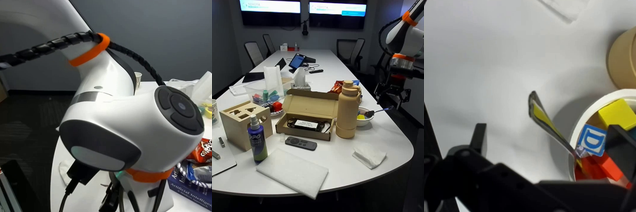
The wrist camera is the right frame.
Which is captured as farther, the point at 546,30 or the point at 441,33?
the point at 546,30

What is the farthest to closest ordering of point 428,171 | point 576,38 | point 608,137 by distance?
point 576,38 > point 608,137 > point 428,171

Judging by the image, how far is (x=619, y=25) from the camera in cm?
32.7

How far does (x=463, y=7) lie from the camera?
0.271m

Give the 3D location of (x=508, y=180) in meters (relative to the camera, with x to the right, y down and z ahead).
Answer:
(-0.009, 0.029, 0.087)

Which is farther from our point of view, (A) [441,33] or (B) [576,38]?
(B) [576,38]

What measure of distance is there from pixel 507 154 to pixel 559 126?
7.9 centimetres

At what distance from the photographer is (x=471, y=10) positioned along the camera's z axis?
0.273 m

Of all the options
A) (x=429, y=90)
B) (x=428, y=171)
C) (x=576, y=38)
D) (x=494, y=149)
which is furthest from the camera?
(x=576, y=38)

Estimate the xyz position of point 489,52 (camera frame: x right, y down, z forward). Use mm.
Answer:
(-52, -68, 279)

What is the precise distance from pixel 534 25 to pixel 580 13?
0.067 m

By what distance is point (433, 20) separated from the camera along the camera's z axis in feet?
0.856

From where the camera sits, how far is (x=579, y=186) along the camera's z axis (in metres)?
0.097

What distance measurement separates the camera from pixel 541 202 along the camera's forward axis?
0.244 feet

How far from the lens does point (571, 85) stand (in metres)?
0.308

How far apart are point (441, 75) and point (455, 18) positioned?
73 millimetres

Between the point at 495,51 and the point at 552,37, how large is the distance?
0.079m

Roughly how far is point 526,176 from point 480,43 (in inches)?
7.10

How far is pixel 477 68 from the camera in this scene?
0.275 meters

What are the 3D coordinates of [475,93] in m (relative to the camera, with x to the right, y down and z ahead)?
(-0.069, -0.016, 0.274)

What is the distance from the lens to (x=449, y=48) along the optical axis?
266 millimetres

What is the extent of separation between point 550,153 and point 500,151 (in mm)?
68

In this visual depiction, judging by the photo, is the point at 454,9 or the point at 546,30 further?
the point at 546,30
